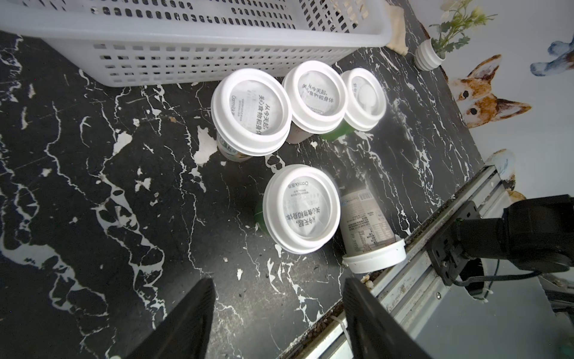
If this photo were flipped vertically, top to bottom, would the yogurt lid at <367, 101> be on the left or right side of the wide white printed lid at <252, 114>?
a. left
b. right
Answer: b. right
To slide the white basket at <136, 42> toward the centre of the photo, which side of it should you push on, right or left?
a. left
b. right
Answer: a. left
From the camera's view, can you rule out the yogurt lid at <367, 101> being to the right of the wide white printed lid at <252, 114>?
a. no
b. yes
Answer: a. no
